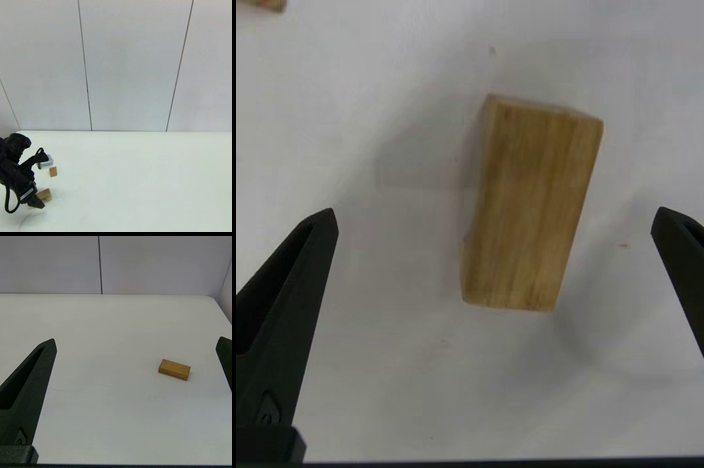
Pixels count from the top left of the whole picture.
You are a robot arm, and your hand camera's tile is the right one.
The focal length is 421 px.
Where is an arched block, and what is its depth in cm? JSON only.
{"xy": [530, 209], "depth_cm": 12.0}
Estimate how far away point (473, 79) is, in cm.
13.4
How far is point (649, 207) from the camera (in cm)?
15.4
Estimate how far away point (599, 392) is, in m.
0.189
